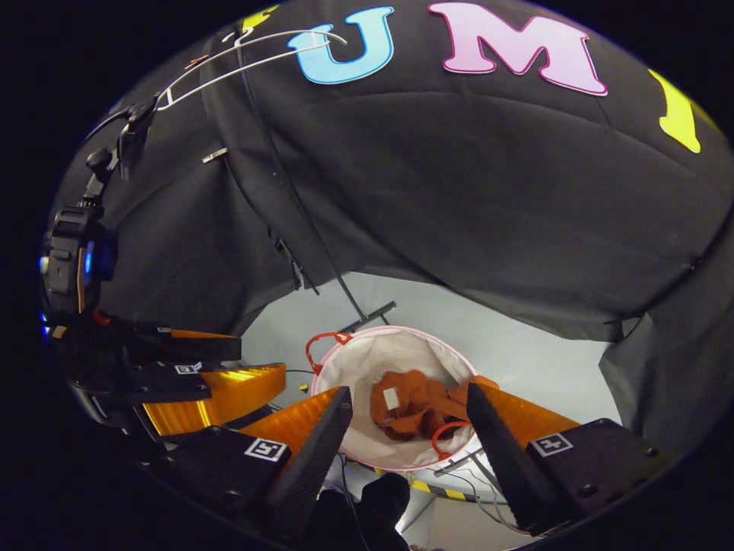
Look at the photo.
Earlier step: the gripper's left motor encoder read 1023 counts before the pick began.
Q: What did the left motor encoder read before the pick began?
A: It read 1023 counts.
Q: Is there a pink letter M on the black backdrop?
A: Yes, a pink letter M is on the black backdrop.
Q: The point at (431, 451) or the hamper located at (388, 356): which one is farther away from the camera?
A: The hamper located at (388, 356).
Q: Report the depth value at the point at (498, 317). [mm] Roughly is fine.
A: Approximately 934 millimetres.
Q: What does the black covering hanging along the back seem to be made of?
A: It seems to be made of fabric.
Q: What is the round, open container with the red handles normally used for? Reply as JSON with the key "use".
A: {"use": "holding laundry or other loose items"}
